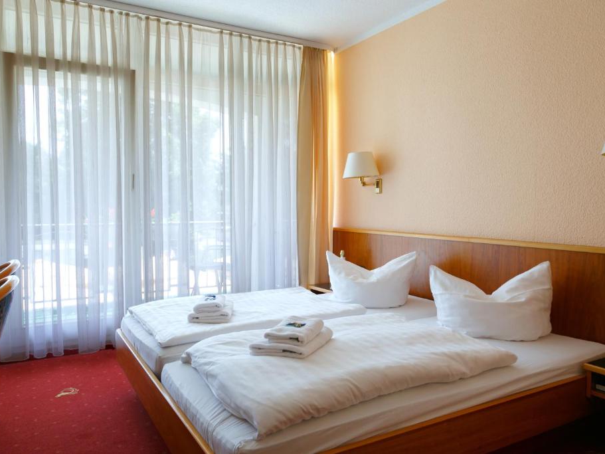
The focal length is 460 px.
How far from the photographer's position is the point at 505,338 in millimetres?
2472

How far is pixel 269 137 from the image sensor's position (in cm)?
432

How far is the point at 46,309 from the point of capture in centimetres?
346

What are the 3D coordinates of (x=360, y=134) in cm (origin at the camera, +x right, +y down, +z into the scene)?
(54, -86, 430)

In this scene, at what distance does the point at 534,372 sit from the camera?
6.78 feet

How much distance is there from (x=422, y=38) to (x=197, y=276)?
2.69 m

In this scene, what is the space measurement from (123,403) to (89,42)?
269 cm

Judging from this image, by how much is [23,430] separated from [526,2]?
378cm

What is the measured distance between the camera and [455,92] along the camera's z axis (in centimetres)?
335

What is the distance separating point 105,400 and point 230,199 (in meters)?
1.98

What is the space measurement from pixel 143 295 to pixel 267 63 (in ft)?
7.82

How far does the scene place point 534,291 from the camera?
99.3 inches

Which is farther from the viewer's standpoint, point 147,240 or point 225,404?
point 147,240

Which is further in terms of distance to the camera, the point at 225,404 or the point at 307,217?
the point at 307,217

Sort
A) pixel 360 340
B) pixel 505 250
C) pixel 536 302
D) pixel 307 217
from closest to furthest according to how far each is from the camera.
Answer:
pixel 360 340
pixel 536 302
pixel 505 250
pixel 307 217

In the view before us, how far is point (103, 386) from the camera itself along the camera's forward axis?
2.96 metres

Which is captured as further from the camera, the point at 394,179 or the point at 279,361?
the point at 394,179

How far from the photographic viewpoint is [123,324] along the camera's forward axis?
294 centimetres

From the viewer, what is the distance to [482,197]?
3.16 metres

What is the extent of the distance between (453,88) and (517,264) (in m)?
1.35

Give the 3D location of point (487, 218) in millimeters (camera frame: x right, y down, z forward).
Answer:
(1240, -58, 3134)

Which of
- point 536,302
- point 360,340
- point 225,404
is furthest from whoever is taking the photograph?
point 536,302

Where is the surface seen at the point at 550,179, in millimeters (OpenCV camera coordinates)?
(1459, -277, 2752)
